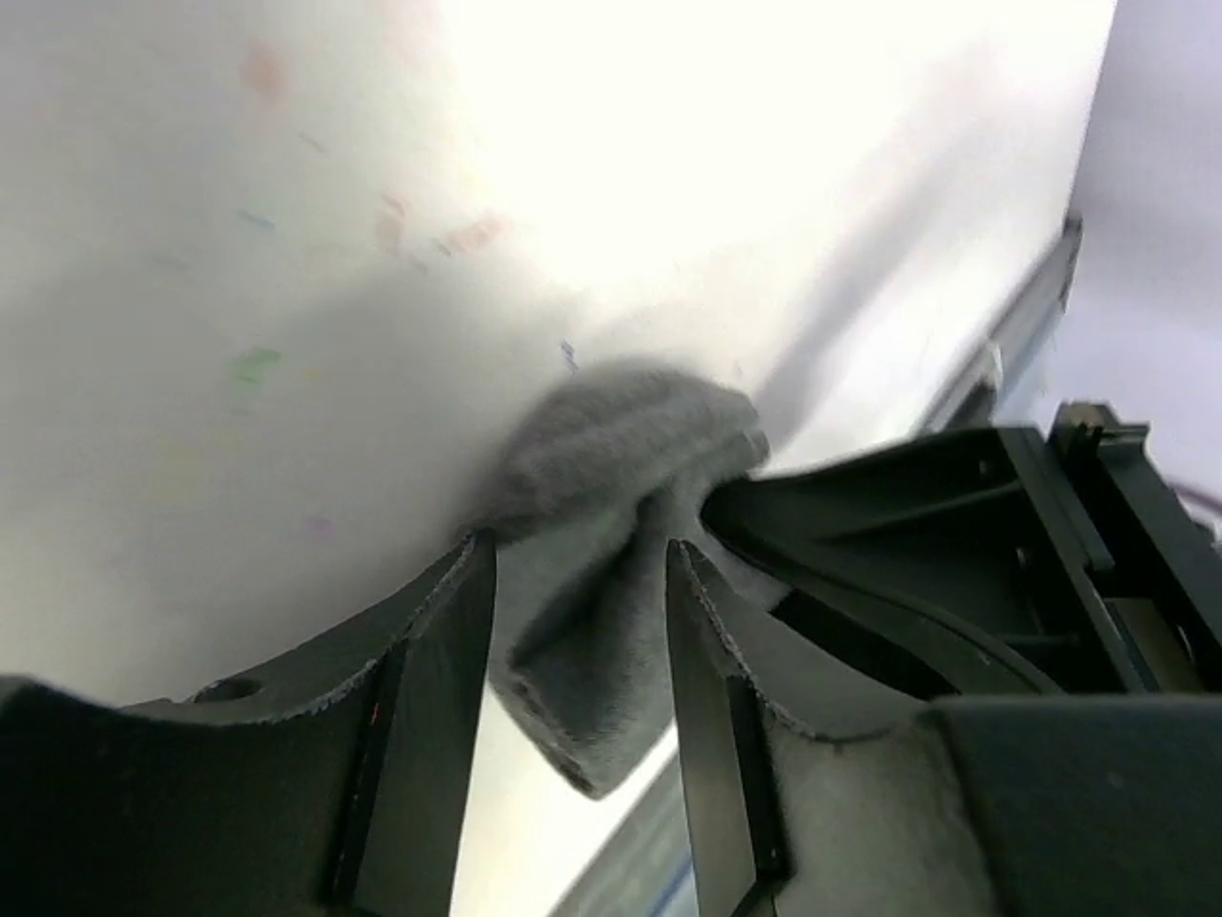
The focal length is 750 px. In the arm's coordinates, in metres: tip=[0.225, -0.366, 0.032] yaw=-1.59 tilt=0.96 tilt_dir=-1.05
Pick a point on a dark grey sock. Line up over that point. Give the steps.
Dark grey sock: at (604, 478)
Where the gripper would land: (530, 529)
Offset right in the image ≈ 0.017 m
Offset up in the image ≈ 0.007 m
Image right, in the arm's axes = (cos(yaw), sin(yaw)) = (cos(-1.59), sin(-1.59)) = (-0.019, -1.000)
Image up, in the arm's axes = (-sin(yaw), cos(yaw)) = (1.000, -0.019)
Move = offset right · image right + offset up · image up = 0.017 · (-0.019, -1.000) + 0.007 · (1.000, -0.019) = (0.007, -0.017) m
Target = tip + move = (0.225, -0.366) + (0.007, -0.017) = (0.232, -0.383) m
Length of the move = √(0.007² + (-0.017)²) = 0.018 m
Lined up to begin with (within 0.02 m)? 0.018 < 0.02, so yes
